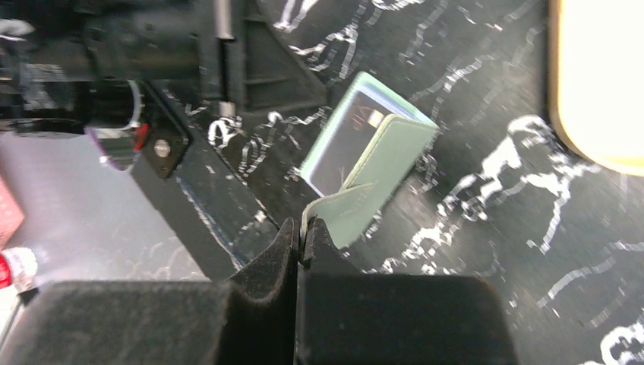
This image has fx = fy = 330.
Input: Find the distance between the surface at <544, 195> and the camera. Report lengths in millimetres.
Output: 217 mm.
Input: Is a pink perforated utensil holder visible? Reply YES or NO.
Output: NO.
Input: Point to the sage-green folding card holder, then give the depth in millimetres.
Output: <387, 160>, 198 mm
